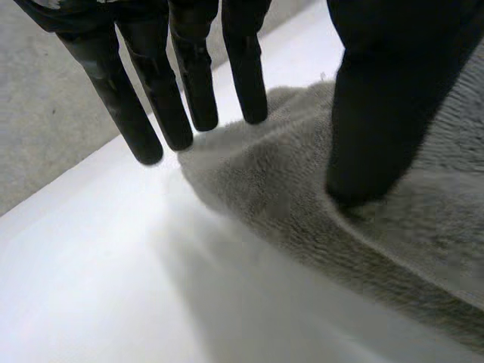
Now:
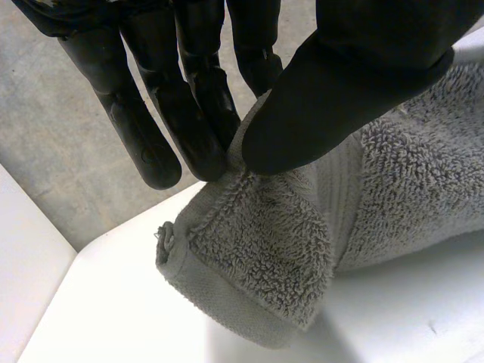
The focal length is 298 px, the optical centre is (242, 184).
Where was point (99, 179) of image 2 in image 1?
out of view
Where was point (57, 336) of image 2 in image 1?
out of view
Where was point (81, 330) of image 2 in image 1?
out of view
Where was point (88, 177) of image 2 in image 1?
out of view
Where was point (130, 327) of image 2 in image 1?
out of view
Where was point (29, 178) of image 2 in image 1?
out of view
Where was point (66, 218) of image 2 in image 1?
out of view
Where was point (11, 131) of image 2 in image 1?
out of view
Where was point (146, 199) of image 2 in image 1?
[2, 200]
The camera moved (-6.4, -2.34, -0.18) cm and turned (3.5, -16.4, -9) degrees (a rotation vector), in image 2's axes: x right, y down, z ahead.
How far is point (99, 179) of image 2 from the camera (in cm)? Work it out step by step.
Match in image 1: out of view, so can't triangulate
Depth by eye ≈ 61.4 cm
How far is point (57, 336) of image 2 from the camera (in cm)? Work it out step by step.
Match in image 1: out of view, so can't triangulate
Depth by eye ≈ 38.1 cm
